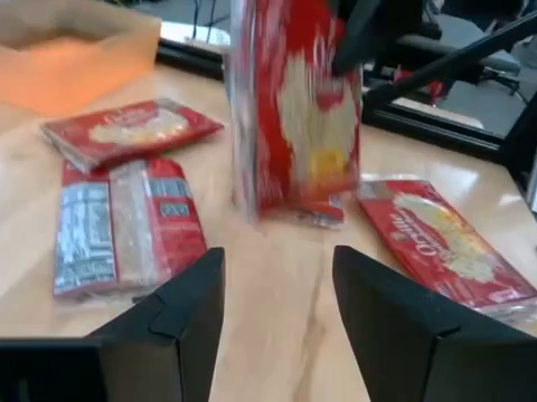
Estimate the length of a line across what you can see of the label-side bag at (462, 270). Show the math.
Physical span ~ 17.7 cm
Opposite edges: (369, 178), (513, 321)
Span in the image = sqrt((513 - 369)**2 + (321 - 178)**2) = 203 px
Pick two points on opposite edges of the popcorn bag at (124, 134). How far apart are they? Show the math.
Physical span ~ 16.4 cm
Opposite edges: (59, 149), (206, 117)
Span in the image = sqrt((206 - 59)**2 + (149 - 117)**2) = 150 px
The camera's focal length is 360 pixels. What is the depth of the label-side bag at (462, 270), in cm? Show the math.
Distance = focal length * physical span / span in the image = 360 * 17.7 / 203 = 31.4 cm
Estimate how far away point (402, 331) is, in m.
0.067
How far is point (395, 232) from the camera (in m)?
0.326
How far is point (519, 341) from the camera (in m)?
0.042
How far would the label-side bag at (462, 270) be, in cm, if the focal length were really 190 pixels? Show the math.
Distance = focal length * physical span / span in the image = 190 * 17.7 / 203 = 16.6 cm
